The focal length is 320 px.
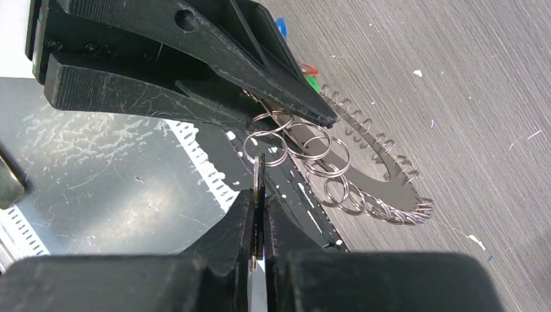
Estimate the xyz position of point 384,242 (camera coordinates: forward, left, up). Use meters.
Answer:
(0.452, -0.151, -0.120)

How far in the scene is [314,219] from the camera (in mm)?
462

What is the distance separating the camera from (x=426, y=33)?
39.1 cm

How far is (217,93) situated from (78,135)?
1.454 feet

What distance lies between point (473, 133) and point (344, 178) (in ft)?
1.083

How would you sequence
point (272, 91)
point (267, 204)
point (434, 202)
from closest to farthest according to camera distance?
point (267, 204), point (272, 91), point (434, 202)

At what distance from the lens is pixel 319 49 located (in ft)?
1.364

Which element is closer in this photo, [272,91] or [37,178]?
[272,91]

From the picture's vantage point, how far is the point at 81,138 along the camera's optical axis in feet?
1.640

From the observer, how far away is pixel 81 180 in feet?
1.690

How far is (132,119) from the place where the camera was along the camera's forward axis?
0.477 meters

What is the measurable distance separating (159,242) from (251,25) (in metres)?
0.433

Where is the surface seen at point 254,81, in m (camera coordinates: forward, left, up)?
(0.143, 0.009, 0.033)

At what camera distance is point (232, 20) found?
161 mm

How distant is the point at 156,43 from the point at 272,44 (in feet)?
0.196

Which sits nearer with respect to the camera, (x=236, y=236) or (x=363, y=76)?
(x=236, y=236)

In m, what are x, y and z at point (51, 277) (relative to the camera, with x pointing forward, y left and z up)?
(0.032, 0.023, -0.012)

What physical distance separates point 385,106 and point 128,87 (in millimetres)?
346

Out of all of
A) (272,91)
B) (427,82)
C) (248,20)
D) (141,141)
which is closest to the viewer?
(272,91)

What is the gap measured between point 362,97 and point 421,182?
0.135 m

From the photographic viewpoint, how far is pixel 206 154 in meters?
0.469

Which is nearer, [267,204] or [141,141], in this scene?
[267,204]

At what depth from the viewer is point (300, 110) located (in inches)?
5.91
